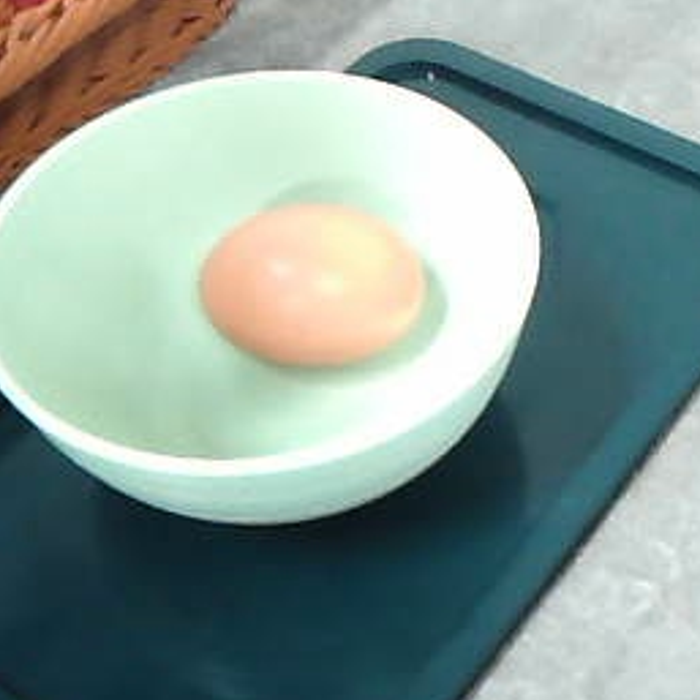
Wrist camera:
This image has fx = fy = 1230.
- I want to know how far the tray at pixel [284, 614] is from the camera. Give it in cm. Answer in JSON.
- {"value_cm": 30.5}
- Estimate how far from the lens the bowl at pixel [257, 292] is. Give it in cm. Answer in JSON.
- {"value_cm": 32.0}
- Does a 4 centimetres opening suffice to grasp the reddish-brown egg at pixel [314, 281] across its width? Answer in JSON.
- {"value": false}
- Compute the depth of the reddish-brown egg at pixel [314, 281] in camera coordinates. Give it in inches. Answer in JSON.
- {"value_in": 12.5}
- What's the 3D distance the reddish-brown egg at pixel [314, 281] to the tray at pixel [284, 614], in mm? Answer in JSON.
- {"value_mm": 85}
